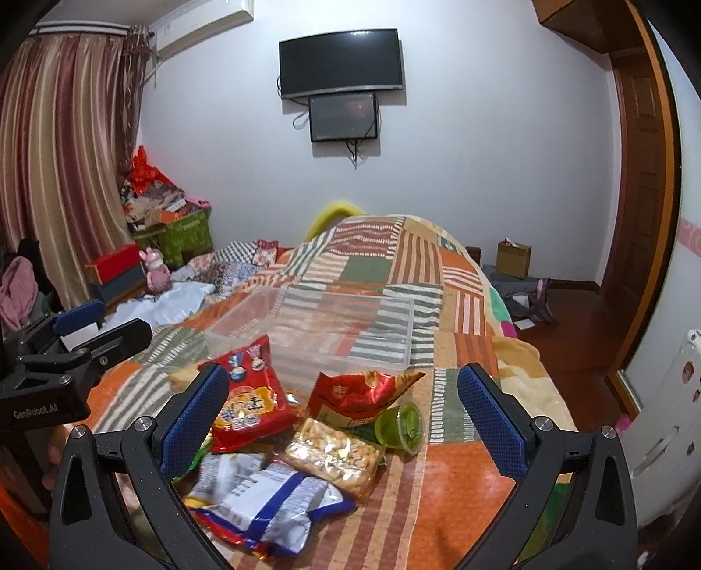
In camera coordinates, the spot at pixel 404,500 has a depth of 0.18 m.
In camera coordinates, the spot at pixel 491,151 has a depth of 1.32 m.
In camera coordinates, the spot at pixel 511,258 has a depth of 1.32 m.
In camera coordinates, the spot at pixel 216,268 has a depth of 1.14 m.
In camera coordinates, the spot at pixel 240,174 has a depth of 1.65 m.
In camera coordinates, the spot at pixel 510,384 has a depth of 0.31 m.
